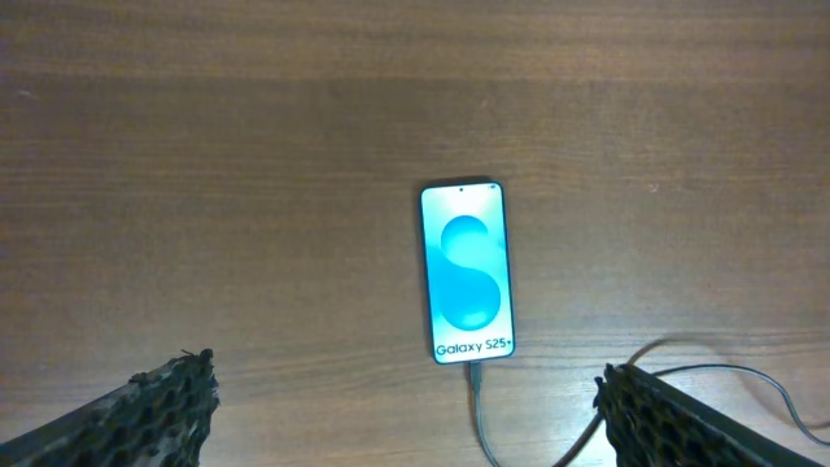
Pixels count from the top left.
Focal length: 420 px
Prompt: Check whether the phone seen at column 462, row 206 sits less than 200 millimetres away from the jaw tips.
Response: No

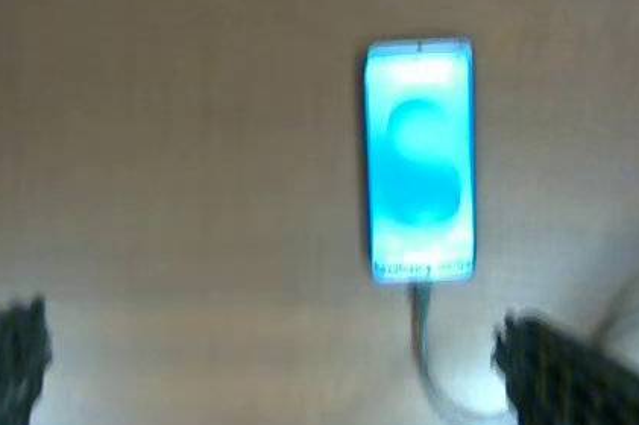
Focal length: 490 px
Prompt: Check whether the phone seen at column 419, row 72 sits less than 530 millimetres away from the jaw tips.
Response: Yes

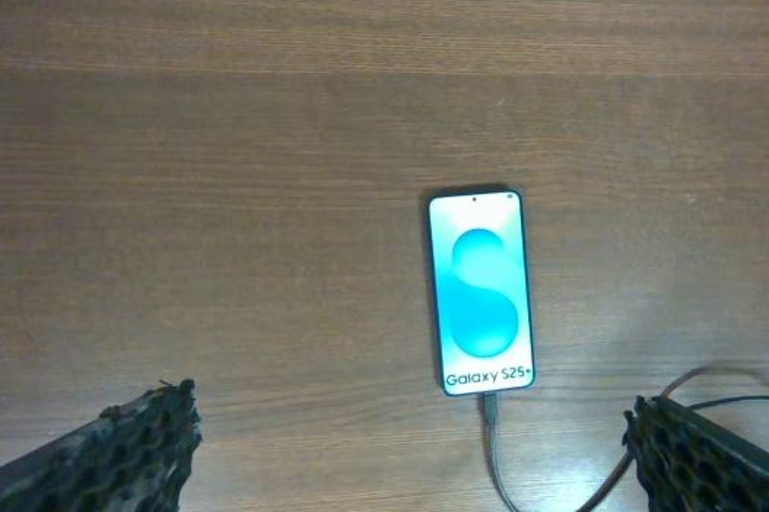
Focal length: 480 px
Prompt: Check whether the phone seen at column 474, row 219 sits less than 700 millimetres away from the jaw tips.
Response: Yes

